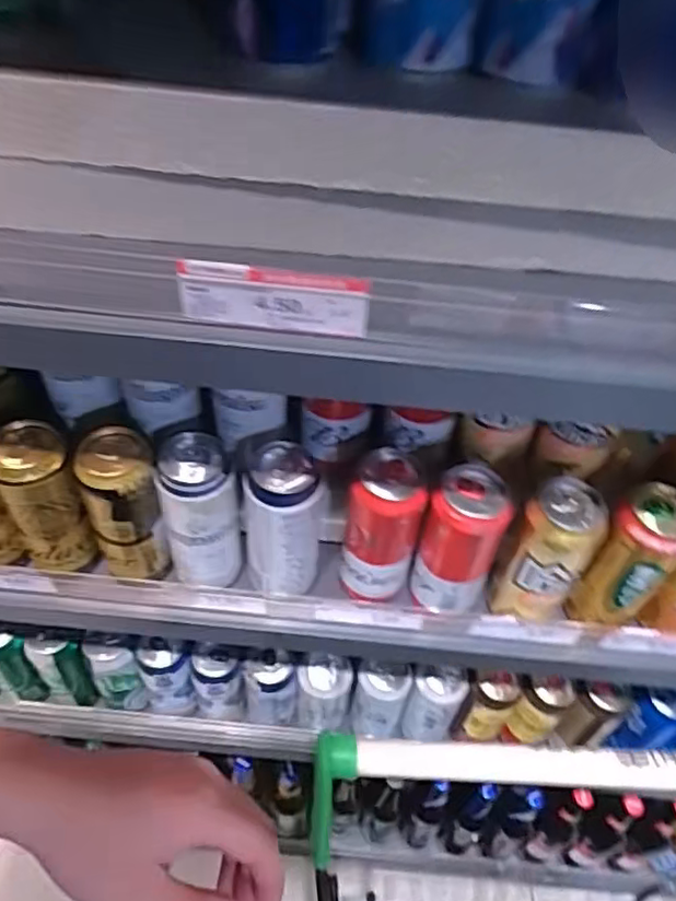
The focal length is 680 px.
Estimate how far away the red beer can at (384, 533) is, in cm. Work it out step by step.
Endpoints: (400, 450), (359, 600)
True size ≈ 14.0 cm
Size in pixels = √((400 - 359)² + (600 - 450)²) = 156 px
Distance from the camera = focal length · true size / size in pixels = 680 · 14.0 / 156 = 61.0 cm
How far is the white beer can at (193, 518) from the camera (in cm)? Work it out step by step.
Endpoints: (189, 431), (208, 587)
True size ≈ 14.3 cm
Size in pixels = √((208 - 189)² + (587 - 431)²) = 157 px
Distance from the camera = focal length · true size / size in pixels = 680 · 14.3 / 157 = 61.9 cm
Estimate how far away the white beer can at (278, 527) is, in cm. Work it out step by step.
Endpoints: (283, 440), (283, 595)
True size ≈ 13.9 cm
Size in pixels = 595 - 440 = 155 px
Distance from the camera = focal length · true size / size in pixels = 680 · 13.9 / 155 = 61.0 cm
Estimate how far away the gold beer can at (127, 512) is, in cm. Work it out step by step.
Endpoints: (105, 426), (133, 579)
True size ≈ 14.1 cm
Size in pixels = √((133 - 105)² + (579 - 426)²) = 156 px
Distance from the camera = focal length · true size / size in pixels = 680 · 14.1 / 156 = 61.5 cm
